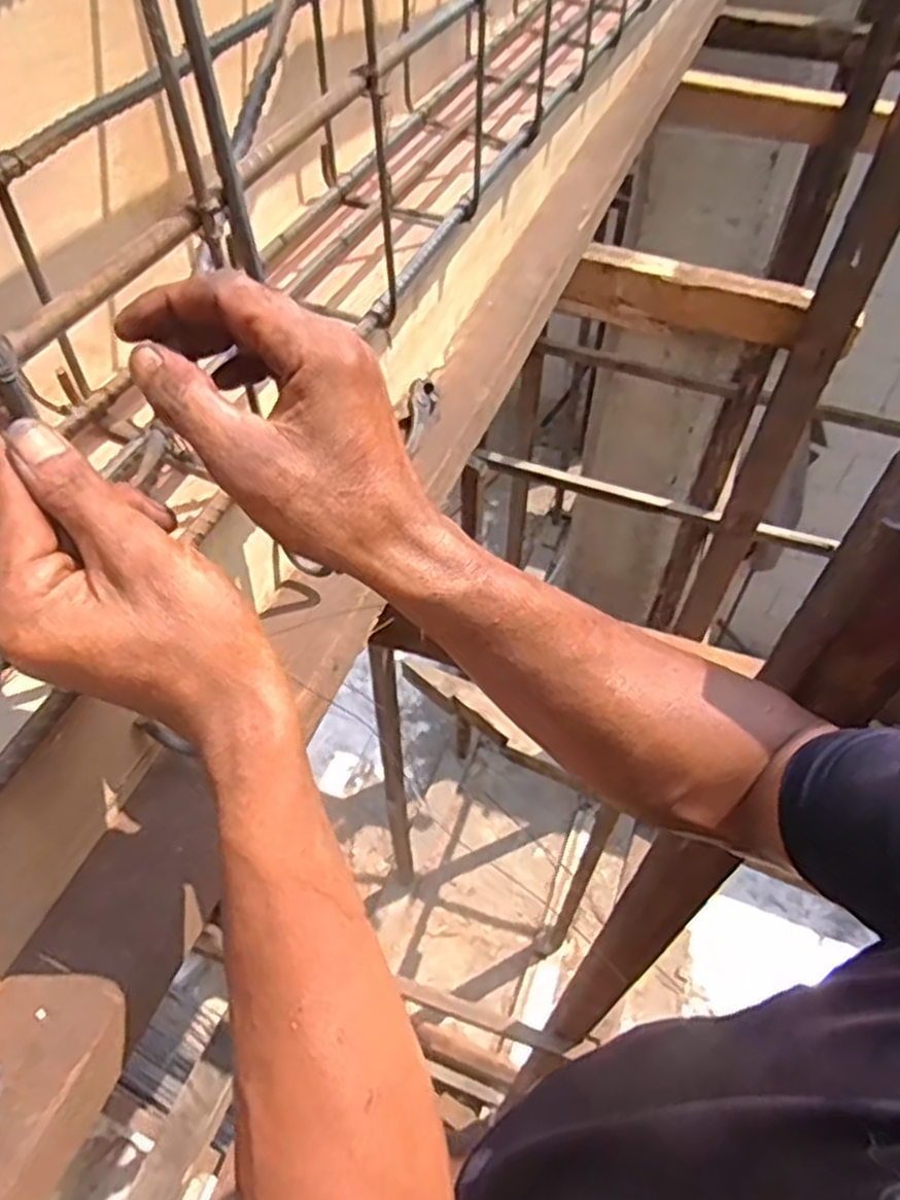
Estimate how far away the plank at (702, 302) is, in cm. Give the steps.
Edges: (572, 276), (802, 326)
Actual size ≈ 31.1 cm
Size in the image = √((802 − 572)² + (326 − 276)²) = 235 px
Focal length ≈ 780 px
Depth = focal length × actual size ÷ size in the image = 780 × 31.1 ÷ 235 = 103.2 cm
